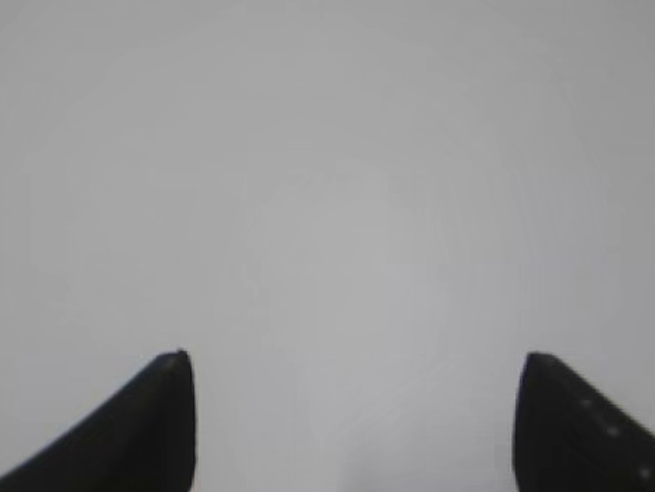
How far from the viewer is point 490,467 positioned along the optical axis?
336 mm

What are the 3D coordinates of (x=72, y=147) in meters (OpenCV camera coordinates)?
(-0.157, -0.061, 0.429)

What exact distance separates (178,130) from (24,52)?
12.7cm

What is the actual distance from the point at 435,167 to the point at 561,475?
308 millimetres

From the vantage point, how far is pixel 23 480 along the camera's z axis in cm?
8.2

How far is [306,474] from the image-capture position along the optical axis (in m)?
0.344

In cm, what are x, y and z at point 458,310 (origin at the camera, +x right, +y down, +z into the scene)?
(6.9, 3.4, 36.4)

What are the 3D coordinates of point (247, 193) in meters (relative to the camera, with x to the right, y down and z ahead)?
(-0.047, -0.030, 0.403)

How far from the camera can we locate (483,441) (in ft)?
1.116

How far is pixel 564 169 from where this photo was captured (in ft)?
1.263

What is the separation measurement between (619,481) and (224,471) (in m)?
0.294

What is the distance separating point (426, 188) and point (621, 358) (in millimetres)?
134

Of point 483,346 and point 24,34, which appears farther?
point 24,34

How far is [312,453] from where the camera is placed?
0.349 metres

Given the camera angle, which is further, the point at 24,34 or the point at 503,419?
the point at 24,34

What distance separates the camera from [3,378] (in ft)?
1.253

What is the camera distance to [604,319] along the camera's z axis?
13.91 inches

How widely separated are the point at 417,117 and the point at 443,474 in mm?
198

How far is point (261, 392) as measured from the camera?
0.363 meters

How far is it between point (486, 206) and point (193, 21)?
0.741 feet
